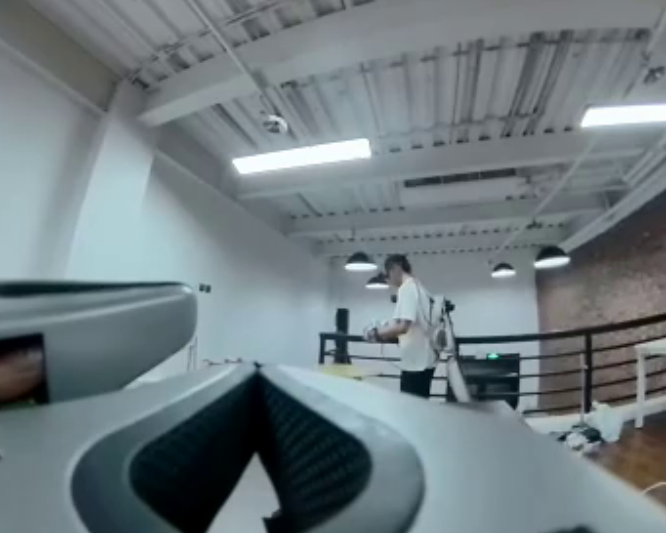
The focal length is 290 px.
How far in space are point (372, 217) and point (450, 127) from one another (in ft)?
8.189

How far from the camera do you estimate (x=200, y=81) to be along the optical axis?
1.737 metres

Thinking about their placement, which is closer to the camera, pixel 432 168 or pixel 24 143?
pixel 24 143

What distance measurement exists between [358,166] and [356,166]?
24 mm

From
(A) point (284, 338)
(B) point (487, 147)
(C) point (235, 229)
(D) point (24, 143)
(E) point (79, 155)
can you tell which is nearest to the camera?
(D) point (24, 143)

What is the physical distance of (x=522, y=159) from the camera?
2.965 meters

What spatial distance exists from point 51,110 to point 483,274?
271.35 inches

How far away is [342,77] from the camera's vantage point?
212.1cm

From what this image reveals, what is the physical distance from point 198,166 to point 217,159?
392 millimetres

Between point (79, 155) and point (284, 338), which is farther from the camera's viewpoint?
point (284, 338)

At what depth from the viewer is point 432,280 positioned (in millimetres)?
6019

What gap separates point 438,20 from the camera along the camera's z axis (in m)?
1.308

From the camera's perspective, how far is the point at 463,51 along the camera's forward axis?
186.9 centimetres

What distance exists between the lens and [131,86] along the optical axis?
1830 mm

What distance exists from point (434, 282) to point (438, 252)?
60.1cm

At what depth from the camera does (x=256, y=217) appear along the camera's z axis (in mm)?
4329

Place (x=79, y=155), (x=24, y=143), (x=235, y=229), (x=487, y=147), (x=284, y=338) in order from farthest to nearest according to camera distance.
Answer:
1. (x=284, y=338)
2. (x=235, y=229)
3. (x=487, y=147)
4. (x=79, y=155)
5. (x=24, y=143)

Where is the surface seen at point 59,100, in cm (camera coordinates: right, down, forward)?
(-209.2, -124.7, 139.4)

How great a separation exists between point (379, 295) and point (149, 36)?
5.616 metres

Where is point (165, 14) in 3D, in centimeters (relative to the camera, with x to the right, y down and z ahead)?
(-108.7, -173.8, 132.6)

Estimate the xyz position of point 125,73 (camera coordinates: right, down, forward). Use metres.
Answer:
(-1.753, -1.669, 1.763)

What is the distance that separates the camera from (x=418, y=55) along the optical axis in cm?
192.5
